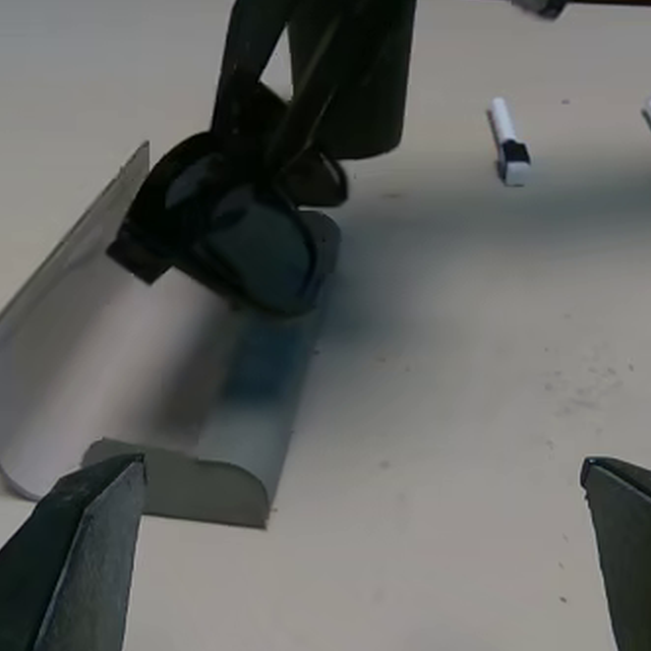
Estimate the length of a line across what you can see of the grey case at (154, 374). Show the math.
Physical span ≈ 9.7 cm
Edges: (29, 276), (280, 473)
Span in pixels = √((280 − 29)² + (473 − 276)²) = 319 px
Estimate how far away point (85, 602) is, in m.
0.090
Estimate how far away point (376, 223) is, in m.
0.365
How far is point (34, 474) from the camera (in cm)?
24.0
